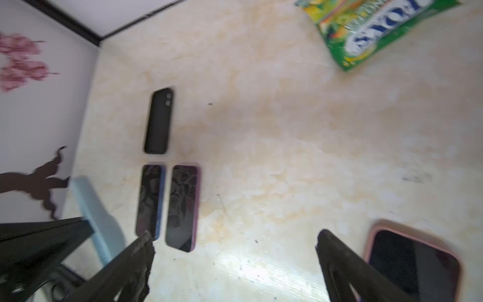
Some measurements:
The remaining forward travel before the fingers are even with the pink-edged phone @ x=413, y=258 is 4.6cm.
For the fingertips to be even with the candy bag @ x=358, y=25, the arm must advance 21.8cm.
To face the pink-edged phone @ x=413, y=258 head-on, the hand should translate 19.2cm to the right and 9.6cm down.
Right now, the blue-edged phone @ x=151, y=190 is 33.4cm from the gripper tips.
In the wrist camera frame, the gripper points at the candy bag @ x=358, y=25 by going up.
